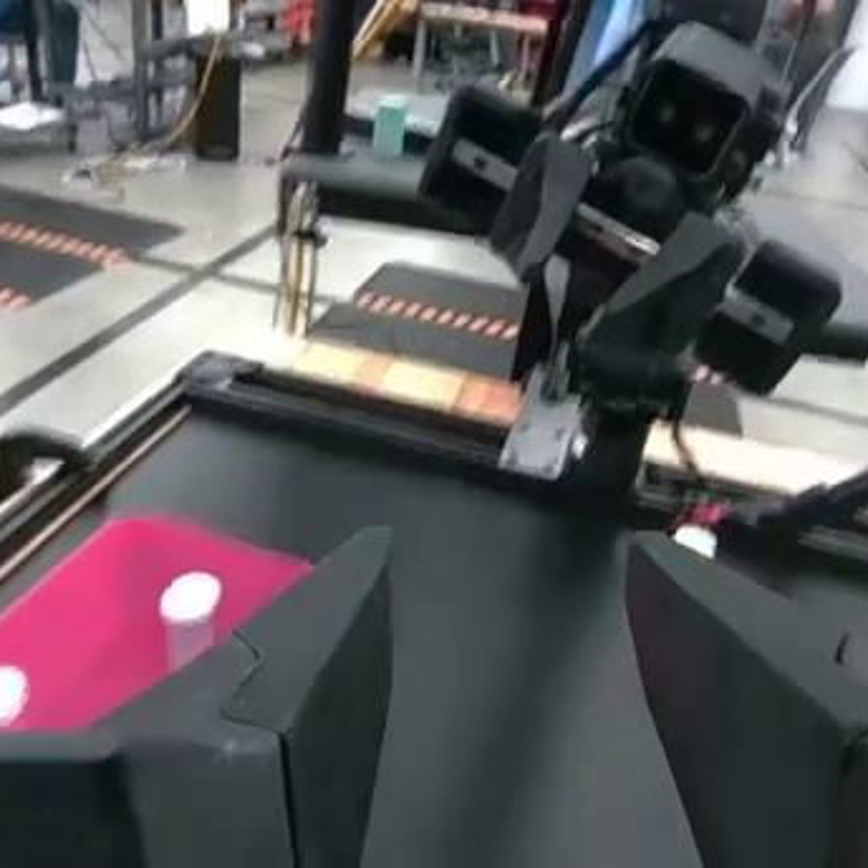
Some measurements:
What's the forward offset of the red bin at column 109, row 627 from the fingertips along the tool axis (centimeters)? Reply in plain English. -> Along where the gripper points, the separation between its tips and the red bin at column 109, row 627 is 31 centimetres.
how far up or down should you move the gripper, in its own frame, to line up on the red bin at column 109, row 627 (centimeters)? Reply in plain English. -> To line the gripper up with the red bin at column 109, row 627 in its own frame, it must move 22 centimetres down.
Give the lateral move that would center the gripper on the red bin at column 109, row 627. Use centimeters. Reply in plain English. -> The left/right displacement of the red bin at column 109, row 627 relative to the tool tip is 21 centimetres to the left.
